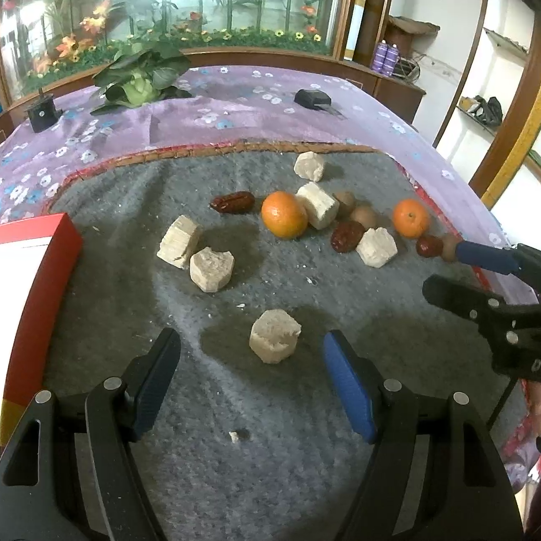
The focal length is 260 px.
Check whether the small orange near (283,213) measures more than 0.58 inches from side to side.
yep

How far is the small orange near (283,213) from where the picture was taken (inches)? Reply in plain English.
6.3 inches or so.

